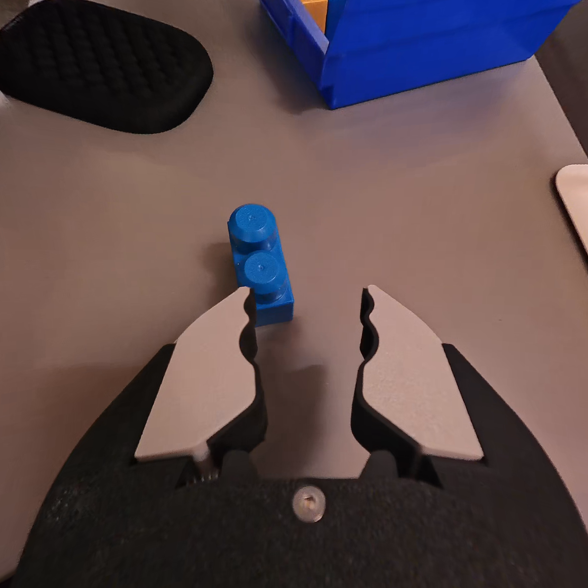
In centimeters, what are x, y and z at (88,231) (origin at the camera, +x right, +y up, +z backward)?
(-15.4, 4.6, -22.3)

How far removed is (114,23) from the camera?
11.20 inches

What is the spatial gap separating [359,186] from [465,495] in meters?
0.24

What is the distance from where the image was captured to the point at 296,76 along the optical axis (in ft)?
0.98

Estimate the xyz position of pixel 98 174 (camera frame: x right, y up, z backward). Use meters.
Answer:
(-0.158, 0.097, -0.243)

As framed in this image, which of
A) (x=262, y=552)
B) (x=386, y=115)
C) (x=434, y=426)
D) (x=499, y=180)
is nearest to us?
(x=262, y=552)

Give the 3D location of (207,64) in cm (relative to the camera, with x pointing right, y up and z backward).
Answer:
(-8.0, 21.5, -28.0)

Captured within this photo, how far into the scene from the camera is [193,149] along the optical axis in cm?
25.7

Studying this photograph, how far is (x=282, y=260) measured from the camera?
16.1 centimetres

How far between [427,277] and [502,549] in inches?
7.87

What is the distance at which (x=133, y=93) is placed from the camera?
0.832 feet

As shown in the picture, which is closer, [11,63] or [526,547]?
[526,547]

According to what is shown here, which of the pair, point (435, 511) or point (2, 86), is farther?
point (2, 86)

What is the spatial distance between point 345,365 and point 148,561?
0.525 ft

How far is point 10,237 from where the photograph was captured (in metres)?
0.22

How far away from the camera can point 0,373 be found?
18.4 cm

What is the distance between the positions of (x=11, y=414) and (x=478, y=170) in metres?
0.40

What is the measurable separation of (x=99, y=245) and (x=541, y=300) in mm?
347

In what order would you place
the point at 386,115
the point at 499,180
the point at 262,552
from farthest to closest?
the point at 386,115, the point at 499,180, the point at 262,552

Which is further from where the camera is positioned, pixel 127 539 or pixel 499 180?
pixel 499 180

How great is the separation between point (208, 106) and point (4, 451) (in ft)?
0.99

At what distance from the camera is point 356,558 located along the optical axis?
4.1cm

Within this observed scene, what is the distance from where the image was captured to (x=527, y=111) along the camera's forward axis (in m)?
0.29
